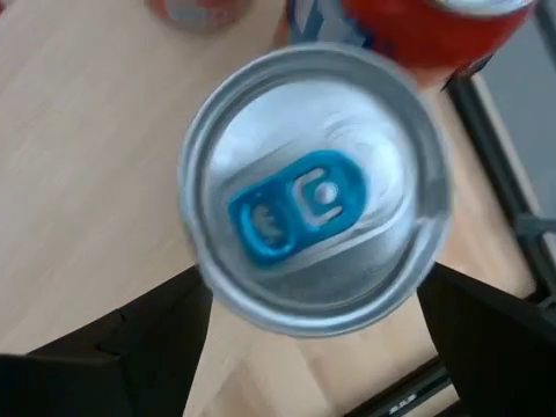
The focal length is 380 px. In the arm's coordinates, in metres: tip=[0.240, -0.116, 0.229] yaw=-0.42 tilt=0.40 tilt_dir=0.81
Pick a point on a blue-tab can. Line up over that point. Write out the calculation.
Blue-tab can: pixel (316, 207)
Spot straight below the gripper: (320, 274)
Offset right in the image ≈ -0.009 m
Offset up in the image ≈ 0.019 m
Image right, in the arm's axes = (cos(yaw), sin(yaw)) = (cos(-0.42), sin(-0.42)) = (0.913, -0.408)
Image up, in the arm's axes = (-sin(yaw), cos(yaw)) = (0.408, 0.913)
Move = offset right · image right + offset up · image up = -0.009 · (0.913, -0.408) + 0.019 · (0.408, 0.913) = (0.000, 0.021) m
Goal = tip + move = (0.240, -0.116) + (0.000, 0.021) = (0.240, -0.095) m
Distance to move = √(0.000² + 0.021²) = 0.021 m
Lined up already (within 0.02 m)? 0.021 ≥ 0.02, so no
